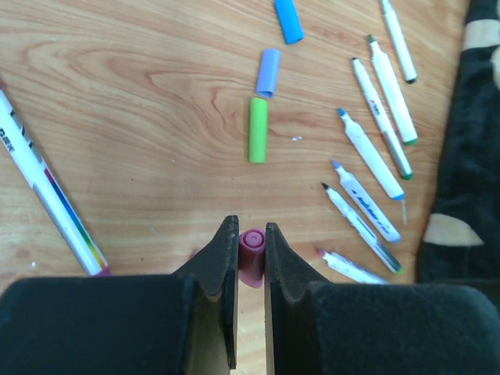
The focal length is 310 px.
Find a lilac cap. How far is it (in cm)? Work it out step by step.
Pixel: (267, 72)
Endpoints: (264, 97), (272, 49)
Size in the image = sqrt((272 - 264)**2 + (97 - 49)**2) = 49 px
Real size ~ 3.2 cm
Distance from the camera = focal length * real size / size in the image = 310 * 3.2 / 49 = 20.2 cm
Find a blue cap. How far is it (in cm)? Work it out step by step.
Pixel: (288, 19)
Endpoints: (280, 23), (298, 17)
Size in the image = sqrt((298 - 280)**2 + (23 - 17)**2) = 19 px
Real size ~ 1.3 cm
Distance from the camera = focal length * real size / size in the image = 310 * 1.3 / 19 = 21.2 cm
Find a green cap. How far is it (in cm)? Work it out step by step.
Pixel: (257, 130)
Endpoints: (257, 163), (259, 98)
Size in the image = sqrt((259 - 257)**2 + (163 - 98)**2) = 65 px
Real size ~ 4.2 cm
Distance from the camera = focal length * real size / size in the image = 310 * 4.2 / 65 = 20.0 cm
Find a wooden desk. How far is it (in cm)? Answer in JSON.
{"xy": [118, 94], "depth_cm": 16.2}
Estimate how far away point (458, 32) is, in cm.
36.1
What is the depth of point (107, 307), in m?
0.032
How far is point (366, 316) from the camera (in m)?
0.032
